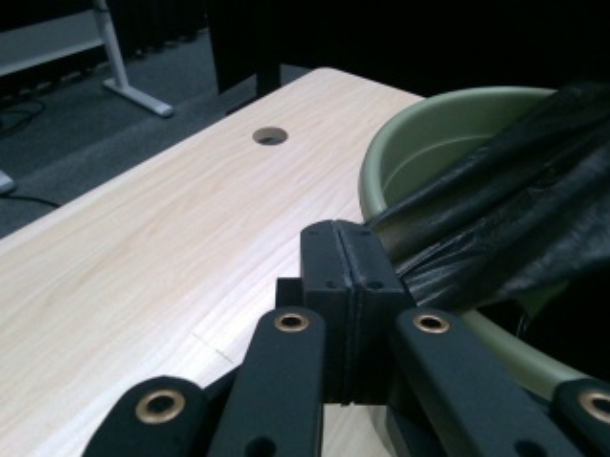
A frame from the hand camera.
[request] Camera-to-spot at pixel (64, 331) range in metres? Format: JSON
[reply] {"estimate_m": 0.351}
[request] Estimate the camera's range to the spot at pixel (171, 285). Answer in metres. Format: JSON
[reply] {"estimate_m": 0.389}
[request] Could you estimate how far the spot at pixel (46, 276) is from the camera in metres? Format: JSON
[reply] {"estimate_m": 0.393}
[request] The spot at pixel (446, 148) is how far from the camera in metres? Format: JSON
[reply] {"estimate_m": 0.269}
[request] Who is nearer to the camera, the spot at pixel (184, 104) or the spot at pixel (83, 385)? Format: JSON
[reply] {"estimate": "spot at pixel (83, 385)"}
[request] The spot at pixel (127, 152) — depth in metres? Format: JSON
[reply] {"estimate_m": 1.711}
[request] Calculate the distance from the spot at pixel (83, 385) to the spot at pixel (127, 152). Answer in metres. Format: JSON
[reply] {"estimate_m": 1.568}
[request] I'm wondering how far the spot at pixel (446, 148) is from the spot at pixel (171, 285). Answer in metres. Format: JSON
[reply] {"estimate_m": 0.270}
